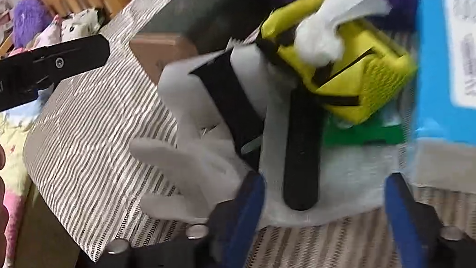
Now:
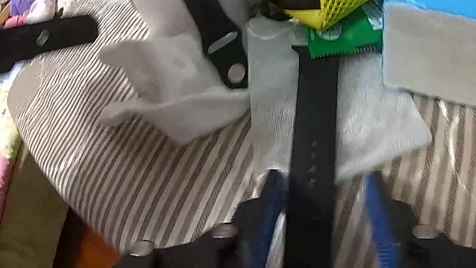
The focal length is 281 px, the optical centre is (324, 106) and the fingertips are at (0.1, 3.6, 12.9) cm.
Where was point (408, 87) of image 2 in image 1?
[433, 186]
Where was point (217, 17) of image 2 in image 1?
[249, 118]
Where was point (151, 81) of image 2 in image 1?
[190, 180]
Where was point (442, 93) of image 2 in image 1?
[462, 189]
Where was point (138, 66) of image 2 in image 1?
[173, 164]
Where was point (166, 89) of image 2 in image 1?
[210, 193]
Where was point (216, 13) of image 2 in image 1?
[248, 114]
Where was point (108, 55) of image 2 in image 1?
[138, 151]
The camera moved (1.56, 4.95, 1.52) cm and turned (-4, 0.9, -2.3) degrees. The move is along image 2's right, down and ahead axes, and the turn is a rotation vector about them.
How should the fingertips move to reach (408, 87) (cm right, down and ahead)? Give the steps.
Same point in image 1: (433, 186)
Lens distortion: too large to triangulate
Depth ~ 14.4 cm
Right of the camera = (x - centre x) * depth / focal length = (408 - 324) * 14.4 / 281 = 4.3 cm
Down from the camera = (y - centre y) * depth / focal length = (87 - 106) * 14.4 / 281 = -1.0 cm
Offset = (right, down, depth) - fingertips = (4.3, -1.0, 14.4) - (0.1, 3.6, 12.9) = (4.2, -4.6, 1.5) cm
Is that point where the fingertips would close? no
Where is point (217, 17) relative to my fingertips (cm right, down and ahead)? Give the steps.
Same point in image 1: (249, 118)
Lens distortion: too large to triangulate
Depth ~ 15.8 cm
Right of the camera ~ -6.6 cm
Down from the camera ~ -5.5 cm
Offset = (right, down, depth) - fingertips = (-6.6, -5.5, 15.8) - (0.1, 3.6, 12.9) = (-6.7, -9.1, 2.9) cm
Is that point where the fingertips would close? no
